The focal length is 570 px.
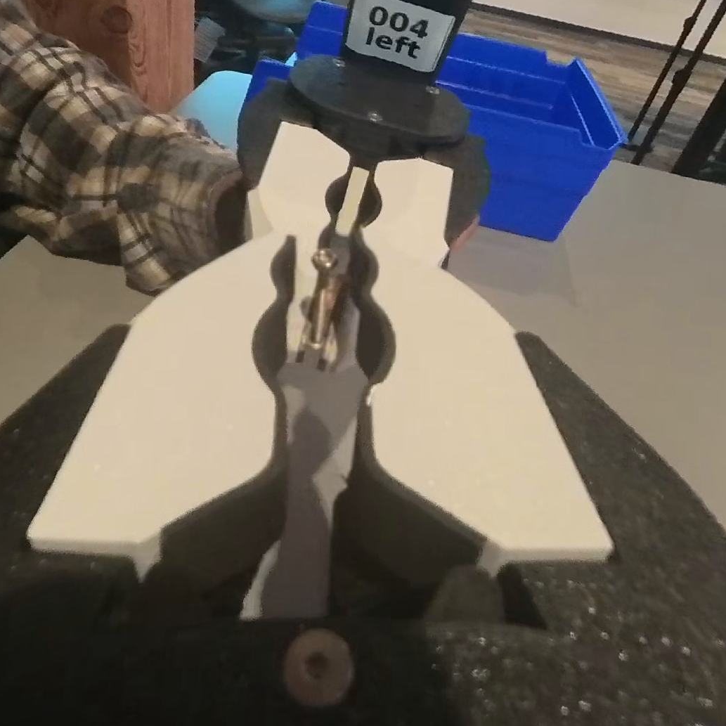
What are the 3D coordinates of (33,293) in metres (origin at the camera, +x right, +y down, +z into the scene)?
(-0.201, -0.044, 0.327)

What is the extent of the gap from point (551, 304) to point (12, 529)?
0.408 meters

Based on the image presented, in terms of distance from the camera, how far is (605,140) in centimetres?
43.5

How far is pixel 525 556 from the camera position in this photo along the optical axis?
68mm

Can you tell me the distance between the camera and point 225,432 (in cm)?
7.7

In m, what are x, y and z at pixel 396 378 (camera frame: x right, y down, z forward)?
(0.005, 0.001, 0.087)

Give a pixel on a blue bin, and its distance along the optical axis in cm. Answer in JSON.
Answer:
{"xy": [525, 128], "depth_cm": 40.6}

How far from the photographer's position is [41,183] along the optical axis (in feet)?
1.192

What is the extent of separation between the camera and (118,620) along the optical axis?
2.44 inches

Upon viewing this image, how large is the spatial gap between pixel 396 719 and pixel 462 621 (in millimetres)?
12

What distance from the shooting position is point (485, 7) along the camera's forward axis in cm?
423.3

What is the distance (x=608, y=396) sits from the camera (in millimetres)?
372

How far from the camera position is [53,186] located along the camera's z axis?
0.362m
